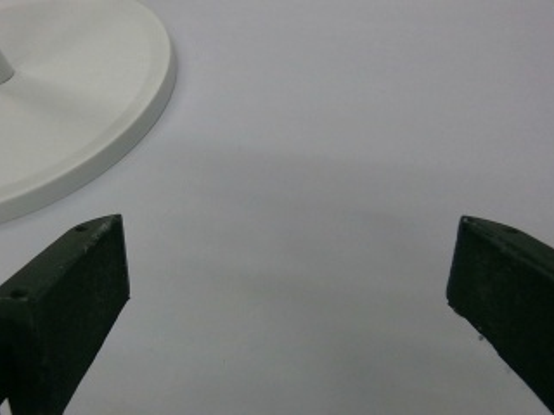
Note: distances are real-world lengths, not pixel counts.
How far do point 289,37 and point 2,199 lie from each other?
0.185 m

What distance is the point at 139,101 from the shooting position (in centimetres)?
19.1

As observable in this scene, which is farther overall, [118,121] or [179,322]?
[118,121]

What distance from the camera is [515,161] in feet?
0.577

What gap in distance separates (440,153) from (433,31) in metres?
0.107

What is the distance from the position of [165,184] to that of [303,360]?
0.097 meters

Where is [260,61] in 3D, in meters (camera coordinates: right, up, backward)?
(-0.010, 0.087, -0.224)

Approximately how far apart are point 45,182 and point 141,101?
0.205 feet

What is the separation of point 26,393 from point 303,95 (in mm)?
181

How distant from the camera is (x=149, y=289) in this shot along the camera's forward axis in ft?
0.458

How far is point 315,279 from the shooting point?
0.142 m

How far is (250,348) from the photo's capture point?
12.7 centimetres

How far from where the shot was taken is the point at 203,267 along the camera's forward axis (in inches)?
5.71

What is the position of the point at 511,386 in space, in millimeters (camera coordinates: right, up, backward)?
(73, -56, -121)

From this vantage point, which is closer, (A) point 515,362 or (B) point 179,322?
(A) point 515,362

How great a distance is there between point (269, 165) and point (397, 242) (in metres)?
0.066

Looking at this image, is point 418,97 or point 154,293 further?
point 418,97

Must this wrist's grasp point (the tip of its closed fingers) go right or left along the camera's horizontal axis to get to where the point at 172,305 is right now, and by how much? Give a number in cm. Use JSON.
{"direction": "left", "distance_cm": 4.0}

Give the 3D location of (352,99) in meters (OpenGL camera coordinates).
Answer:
(0.040, 0.057, -0.202)

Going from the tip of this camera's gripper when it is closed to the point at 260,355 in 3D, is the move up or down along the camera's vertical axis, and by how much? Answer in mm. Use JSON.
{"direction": "down", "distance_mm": 43}

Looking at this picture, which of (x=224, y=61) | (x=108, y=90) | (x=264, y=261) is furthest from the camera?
(x=224, y=61)

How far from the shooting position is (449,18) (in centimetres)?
24.9

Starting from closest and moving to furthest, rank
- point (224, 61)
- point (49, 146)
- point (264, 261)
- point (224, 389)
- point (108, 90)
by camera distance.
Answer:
point (224, 389), point (264, 261), point (49, 146), point (108, 90), point (224, 61)

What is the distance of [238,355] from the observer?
0.126 metres

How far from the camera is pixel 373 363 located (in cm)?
12.5

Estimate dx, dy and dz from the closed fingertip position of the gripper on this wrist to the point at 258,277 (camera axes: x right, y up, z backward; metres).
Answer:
(-0.009, -0.020, -0.030)

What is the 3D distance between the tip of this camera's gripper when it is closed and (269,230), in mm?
42
